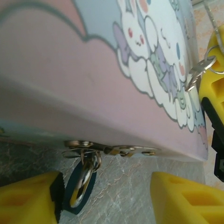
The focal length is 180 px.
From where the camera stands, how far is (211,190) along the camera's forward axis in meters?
0.07

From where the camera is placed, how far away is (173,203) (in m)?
0.07

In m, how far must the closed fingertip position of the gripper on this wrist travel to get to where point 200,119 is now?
0.06

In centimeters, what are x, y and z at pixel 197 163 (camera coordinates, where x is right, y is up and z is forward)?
(21.4, -13.0, 46.9)

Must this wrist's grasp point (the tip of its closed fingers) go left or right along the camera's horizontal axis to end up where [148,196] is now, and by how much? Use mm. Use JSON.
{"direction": "right", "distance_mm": 44}

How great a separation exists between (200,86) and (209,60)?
0.02 metres

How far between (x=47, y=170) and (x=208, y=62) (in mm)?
108

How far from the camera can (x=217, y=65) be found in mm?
104

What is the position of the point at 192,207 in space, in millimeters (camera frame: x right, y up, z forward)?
(26, -31, 61)

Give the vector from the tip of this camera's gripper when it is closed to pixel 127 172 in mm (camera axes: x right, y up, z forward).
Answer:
(18, -24, 85)

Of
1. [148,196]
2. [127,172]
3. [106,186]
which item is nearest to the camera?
[106,186]

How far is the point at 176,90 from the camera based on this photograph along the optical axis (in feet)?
0.24

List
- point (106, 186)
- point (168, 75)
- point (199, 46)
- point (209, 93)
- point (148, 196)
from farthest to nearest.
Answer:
point (199, 46), point (148, 196), point (106, 186), point (209, 93), point (168, 75)

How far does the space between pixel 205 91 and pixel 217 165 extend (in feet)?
0.23

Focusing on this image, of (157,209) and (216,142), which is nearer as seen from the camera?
(157,209)

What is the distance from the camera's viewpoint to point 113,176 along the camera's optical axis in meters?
0.16

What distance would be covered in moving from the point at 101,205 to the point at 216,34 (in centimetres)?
13.5

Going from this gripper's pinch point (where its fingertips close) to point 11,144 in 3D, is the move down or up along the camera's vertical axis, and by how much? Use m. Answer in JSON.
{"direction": "up", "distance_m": 0.019}

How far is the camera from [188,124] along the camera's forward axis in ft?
0.28

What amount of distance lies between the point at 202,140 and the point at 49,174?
3.34 inches

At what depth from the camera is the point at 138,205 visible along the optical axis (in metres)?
0.19

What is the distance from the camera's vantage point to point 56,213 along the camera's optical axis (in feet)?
0.27

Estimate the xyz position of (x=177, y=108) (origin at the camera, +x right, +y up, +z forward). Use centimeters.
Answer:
(2.5, 0.1, 7.1)

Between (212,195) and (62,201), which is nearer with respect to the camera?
(212,195)

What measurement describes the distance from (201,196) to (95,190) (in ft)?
0.27

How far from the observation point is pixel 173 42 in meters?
0.08

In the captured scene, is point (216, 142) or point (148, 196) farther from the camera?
point (148, 196)
